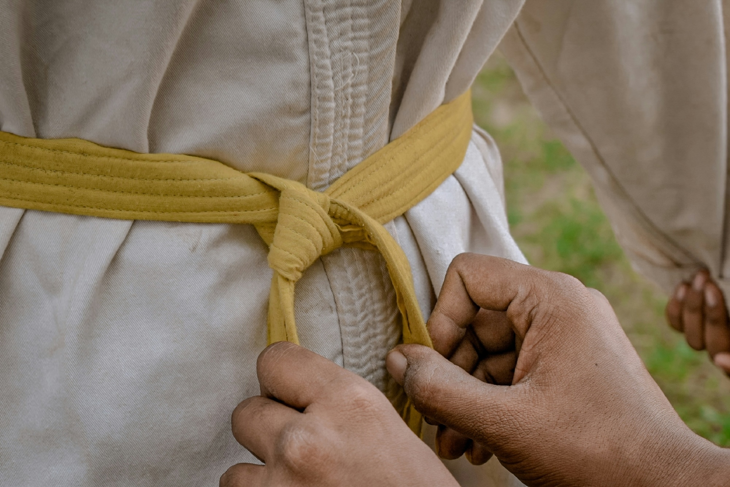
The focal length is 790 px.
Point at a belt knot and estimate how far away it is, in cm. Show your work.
Location: (301, 230)
Edges: (291, 280), (310, 189)
Apparent span = sqrt((310 - 291)^2 + (280 - 189)^2) = 93 px
Physical span ≈ 4.8 cm
Distance = focal length * physical span / apparent span = 790 * 4.8 / 93 = 40.8 cm
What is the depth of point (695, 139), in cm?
60.0
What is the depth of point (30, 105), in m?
0.389
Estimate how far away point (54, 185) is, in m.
0.398
